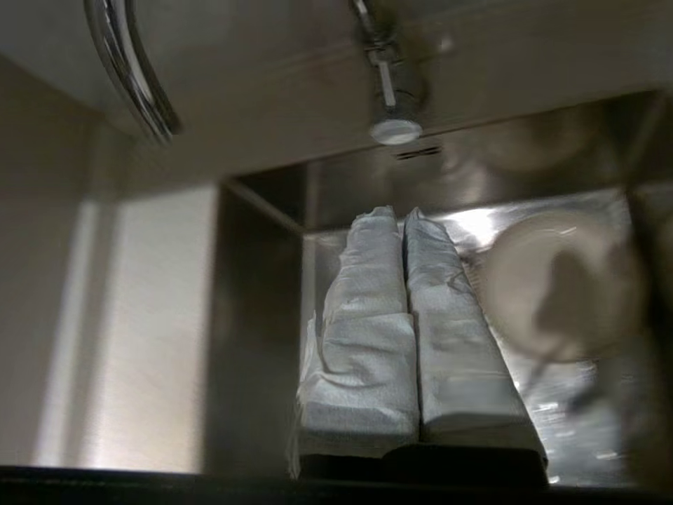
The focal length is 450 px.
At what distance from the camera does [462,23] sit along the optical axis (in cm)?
44.5

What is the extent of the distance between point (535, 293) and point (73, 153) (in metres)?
0.63

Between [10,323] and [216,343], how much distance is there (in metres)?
0.22

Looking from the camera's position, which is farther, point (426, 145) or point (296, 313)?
point (296, 313)

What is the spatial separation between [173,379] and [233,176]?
9.72 inches

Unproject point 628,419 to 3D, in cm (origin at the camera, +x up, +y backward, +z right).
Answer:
(-19.7, -51.6, 34.4)

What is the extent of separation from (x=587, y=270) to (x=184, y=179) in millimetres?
525

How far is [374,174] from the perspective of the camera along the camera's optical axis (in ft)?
1.84

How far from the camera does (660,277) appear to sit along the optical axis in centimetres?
47.8

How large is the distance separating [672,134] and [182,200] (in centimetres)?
53.0

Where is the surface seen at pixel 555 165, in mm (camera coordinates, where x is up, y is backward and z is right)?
(105, -538, 265)

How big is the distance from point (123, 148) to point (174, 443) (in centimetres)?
39.6

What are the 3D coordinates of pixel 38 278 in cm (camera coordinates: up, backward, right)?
(-3.1, -53.7, -34.6)

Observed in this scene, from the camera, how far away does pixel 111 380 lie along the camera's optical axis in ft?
1.78

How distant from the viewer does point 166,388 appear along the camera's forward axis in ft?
1.67

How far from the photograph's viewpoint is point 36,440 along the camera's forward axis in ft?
1.69

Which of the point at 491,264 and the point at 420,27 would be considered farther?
the point at 491,264

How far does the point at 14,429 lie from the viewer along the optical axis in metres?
0.50

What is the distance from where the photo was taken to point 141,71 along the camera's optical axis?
263 millimetres

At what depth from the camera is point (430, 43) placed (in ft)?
1.49

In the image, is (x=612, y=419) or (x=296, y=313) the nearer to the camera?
(x=612, y=419)
